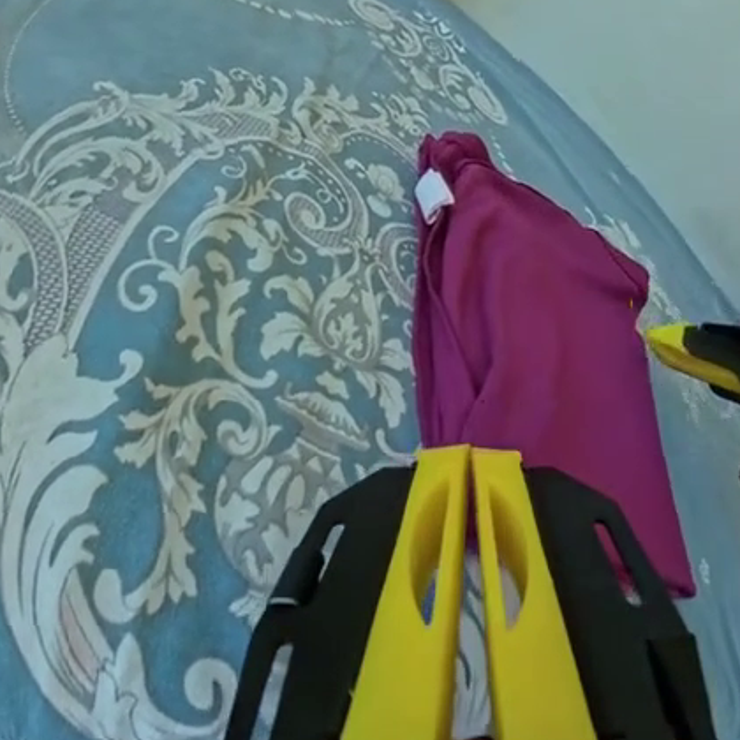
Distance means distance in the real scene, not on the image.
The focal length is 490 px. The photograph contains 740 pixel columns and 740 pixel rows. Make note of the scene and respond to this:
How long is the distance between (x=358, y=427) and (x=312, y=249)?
0.128 metres

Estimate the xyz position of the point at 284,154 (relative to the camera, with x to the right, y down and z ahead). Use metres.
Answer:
(-0.068, -0.163, 0.365)

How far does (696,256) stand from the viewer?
1.187 meters

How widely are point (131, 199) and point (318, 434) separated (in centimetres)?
17.4

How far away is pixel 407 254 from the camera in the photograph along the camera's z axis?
39.4cm

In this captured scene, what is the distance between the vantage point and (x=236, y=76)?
388 mm

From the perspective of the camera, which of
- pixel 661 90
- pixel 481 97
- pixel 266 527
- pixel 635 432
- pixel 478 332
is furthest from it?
pixel 661 90

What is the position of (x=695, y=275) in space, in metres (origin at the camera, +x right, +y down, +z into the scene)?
(0.769, -0.265, 1.034)

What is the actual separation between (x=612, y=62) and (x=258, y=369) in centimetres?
110.4

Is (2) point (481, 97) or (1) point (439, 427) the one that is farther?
(2) point (481, 97)

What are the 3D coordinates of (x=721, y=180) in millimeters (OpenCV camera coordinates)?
(848, -531, 1018)

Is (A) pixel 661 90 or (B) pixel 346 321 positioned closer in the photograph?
(B) pixel 346 321

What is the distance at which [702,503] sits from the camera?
506mm

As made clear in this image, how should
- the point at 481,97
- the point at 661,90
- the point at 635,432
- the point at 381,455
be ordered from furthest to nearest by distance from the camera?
the point at 661,90 → the point at 481,97 → the point at 635,432 → the point at 381,455

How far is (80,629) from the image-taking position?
5.99 inches

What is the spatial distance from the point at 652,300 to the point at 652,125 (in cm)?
56.1

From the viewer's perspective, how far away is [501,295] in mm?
373

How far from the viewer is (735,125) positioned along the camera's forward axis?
2.996ft

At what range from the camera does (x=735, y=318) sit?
1171mm

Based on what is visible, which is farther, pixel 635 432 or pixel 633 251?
pixel 633 251

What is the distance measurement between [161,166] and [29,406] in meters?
0.175

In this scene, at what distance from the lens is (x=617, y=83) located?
0.943m

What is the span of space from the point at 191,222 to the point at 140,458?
0.479 feet
